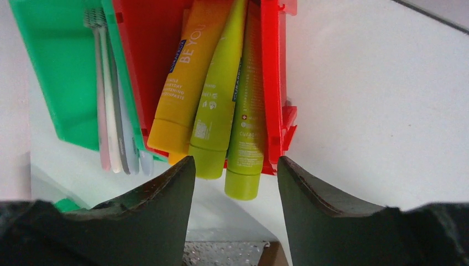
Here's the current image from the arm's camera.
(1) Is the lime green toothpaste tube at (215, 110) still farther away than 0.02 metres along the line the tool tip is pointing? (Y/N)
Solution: Y
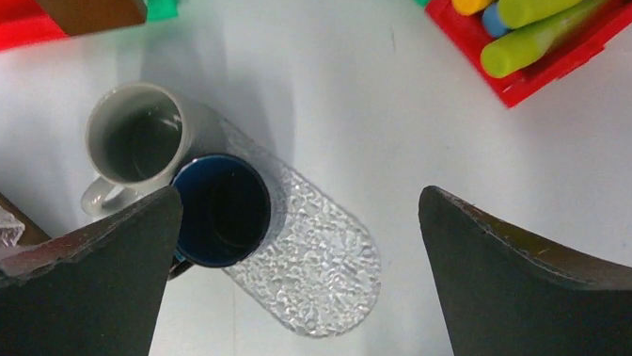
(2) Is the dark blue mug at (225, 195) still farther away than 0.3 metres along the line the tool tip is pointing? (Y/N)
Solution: N
